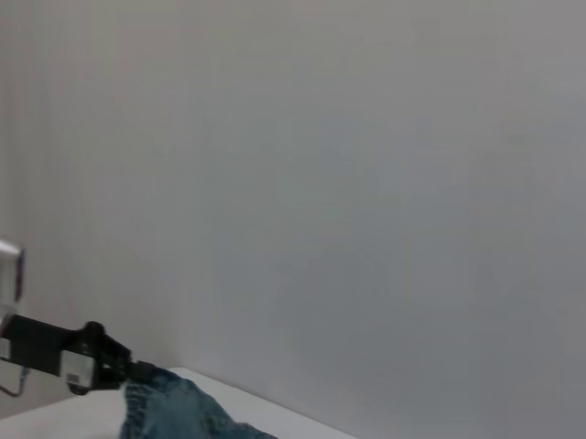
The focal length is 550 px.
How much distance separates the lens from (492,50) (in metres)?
0.49

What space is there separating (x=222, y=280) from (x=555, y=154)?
0.49 m

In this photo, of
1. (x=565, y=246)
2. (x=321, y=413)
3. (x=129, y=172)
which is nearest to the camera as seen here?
(x=565, y=246)

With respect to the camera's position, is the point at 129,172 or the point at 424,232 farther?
the point at 129,172

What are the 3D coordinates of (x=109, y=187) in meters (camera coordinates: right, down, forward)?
(-0.340, -0.059, 1.001)

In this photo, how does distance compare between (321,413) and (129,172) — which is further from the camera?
(129,172)

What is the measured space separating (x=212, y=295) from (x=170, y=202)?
0.17m

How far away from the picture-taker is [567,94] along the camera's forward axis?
17.86 inches

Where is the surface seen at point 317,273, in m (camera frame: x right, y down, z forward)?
(0.022, 0.062, 0.658)

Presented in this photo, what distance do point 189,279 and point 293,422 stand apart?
0.28m

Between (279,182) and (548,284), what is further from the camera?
(279,182)

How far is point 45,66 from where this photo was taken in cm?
112.7

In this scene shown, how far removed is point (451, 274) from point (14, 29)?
112.7 cm

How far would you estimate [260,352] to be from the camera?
756 millimetres

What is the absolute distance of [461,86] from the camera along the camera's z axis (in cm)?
51.1

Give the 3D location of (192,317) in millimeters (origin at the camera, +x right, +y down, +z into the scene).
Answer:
(-165, 151, 863)

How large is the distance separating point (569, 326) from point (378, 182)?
0.735ft

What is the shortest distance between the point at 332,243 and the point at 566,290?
252 millimetres

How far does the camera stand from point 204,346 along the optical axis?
0.85 m

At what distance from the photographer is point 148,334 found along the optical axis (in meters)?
0.96

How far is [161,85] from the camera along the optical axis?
33.50 inches

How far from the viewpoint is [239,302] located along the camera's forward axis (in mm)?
775

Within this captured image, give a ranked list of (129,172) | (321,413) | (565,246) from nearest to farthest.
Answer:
(565,246)
(321,413)
(129,172)
